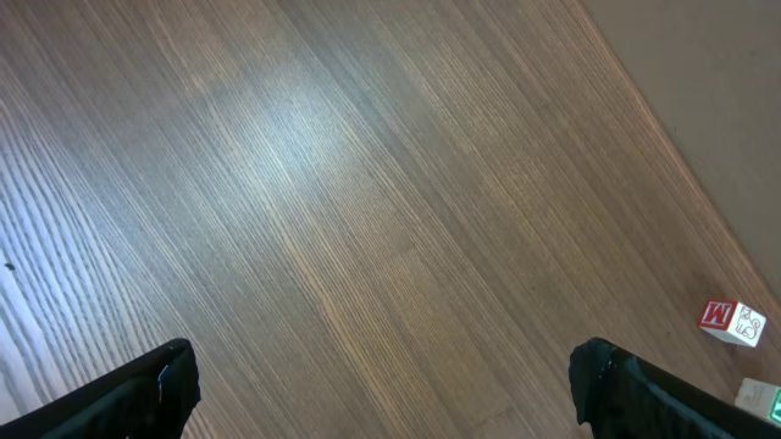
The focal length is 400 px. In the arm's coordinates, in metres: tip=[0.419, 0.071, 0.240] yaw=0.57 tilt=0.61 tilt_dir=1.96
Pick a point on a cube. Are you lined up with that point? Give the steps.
Cube: at (730, 321)
Spot straight below the gripper: (352, 301)
Gap right in the image ≈ 0.332 m
Gap up in the image ≈ -0.016 m
Image right, in the arm's axes = (cos(yaw), sin(yaw)) = (cos(0.57), sin(0.57)) = (0.842, 0.540)
Image up, in the arm's axes = (-sin(yaw), cos(yaw)) = (-0.540, 0.842)
Move = gap right × image right + gap up × image up = 0.332 × (0.842, 0.540) + (-0.016) × (-0.540, 0.842) = (0.288, 0.166) m
Target = tip + move = (0.419, 0.071) + (0.288, 0.166) = (0.707, 0.237) m
Length of the move = √(0.288² + 0.166²) = 0.332 m
Lined up (within 0.02 m)? 0.332 ≥ 0.02, so no
